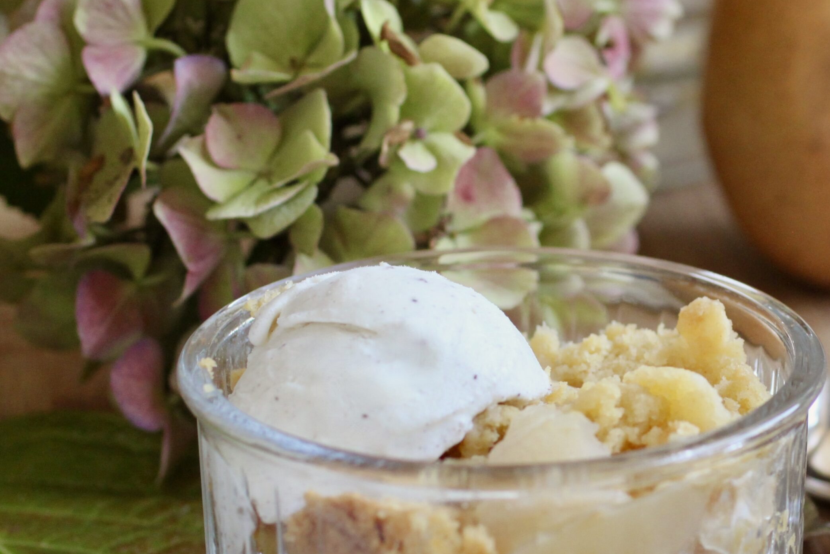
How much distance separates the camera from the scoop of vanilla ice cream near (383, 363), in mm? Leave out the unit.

308

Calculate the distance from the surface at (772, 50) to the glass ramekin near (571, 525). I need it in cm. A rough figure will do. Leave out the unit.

23

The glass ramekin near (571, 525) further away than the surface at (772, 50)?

nope

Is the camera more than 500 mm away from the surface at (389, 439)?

nope

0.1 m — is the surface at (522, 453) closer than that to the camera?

nope

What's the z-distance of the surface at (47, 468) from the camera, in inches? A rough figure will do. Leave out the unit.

15

